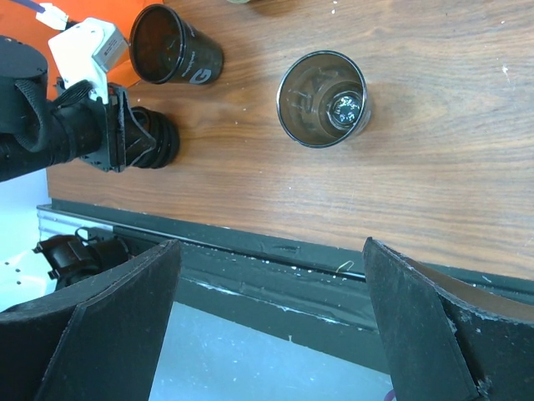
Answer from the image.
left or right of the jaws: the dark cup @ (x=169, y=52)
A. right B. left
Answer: B
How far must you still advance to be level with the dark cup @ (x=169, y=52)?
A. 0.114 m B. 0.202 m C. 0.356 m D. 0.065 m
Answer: C
